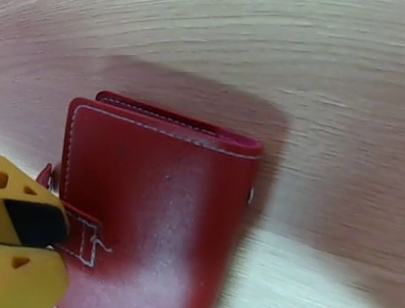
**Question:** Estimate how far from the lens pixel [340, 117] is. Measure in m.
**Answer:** Its depth is about 0.109m.

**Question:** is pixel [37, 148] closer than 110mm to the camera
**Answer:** no

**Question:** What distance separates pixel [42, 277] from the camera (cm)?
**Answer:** Looks like 10.2cm.

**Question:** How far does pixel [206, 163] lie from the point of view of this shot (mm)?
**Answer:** About 113mm from the camera.

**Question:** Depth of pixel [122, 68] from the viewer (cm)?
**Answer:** I'd say 15.6cm.

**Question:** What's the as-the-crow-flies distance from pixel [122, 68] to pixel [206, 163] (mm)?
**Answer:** approx 68mm

